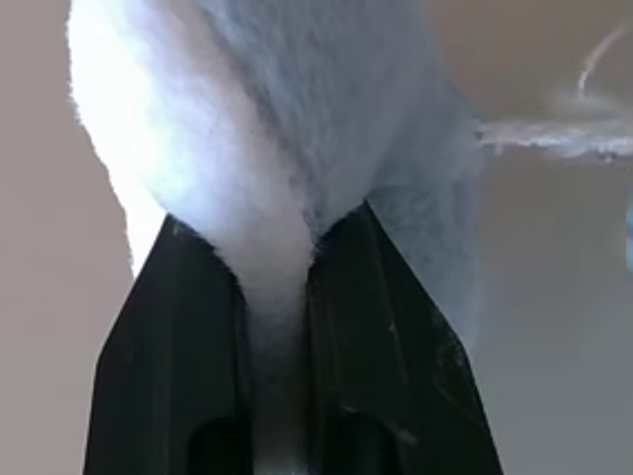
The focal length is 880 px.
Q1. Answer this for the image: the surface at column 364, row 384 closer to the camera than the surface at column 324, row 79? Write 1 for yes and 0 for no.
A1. 1

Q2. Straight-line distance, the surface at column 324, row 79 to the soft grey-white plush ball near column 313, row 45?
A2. approximately 0.2 inches

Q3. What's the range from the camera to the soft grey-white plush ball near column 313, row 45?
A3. approximately 4.4 inches

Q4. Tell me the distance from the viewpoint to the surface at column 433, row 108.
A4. approximately 5.2 inches

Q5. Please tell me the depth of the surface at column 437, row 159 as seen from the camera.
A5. approximately 5.2 inches

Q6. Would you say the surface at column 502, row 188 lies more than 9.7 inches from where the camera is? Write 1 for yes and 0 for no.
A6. 0

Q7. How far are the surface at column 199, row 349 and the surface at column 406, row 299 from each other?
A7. approximately 0.9 inches

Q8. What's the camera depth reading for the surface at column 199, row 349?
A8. approximately 3.5 inches

